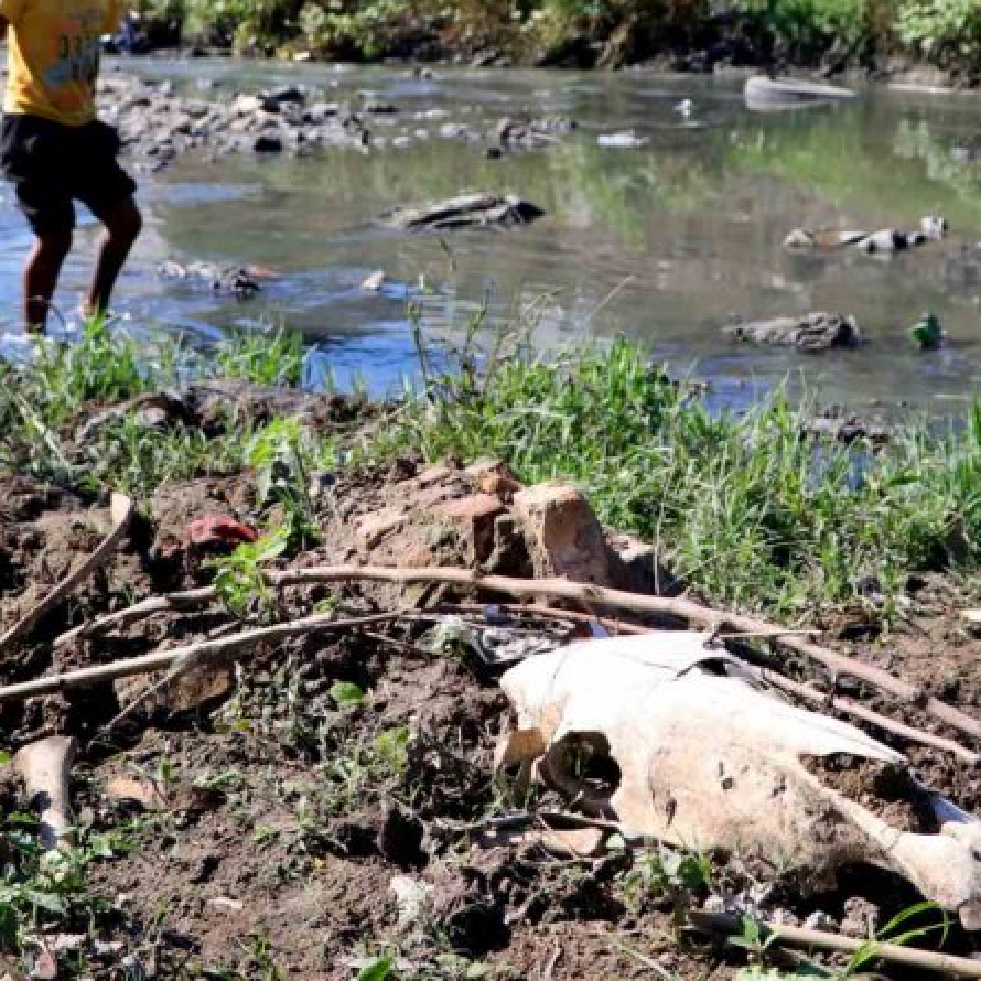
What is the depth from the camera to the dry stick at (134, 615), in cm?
348.0
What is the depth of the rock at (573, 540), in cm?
342.4
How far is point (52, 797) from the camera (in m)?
3.037
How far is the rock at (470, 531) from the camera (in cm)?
353.1
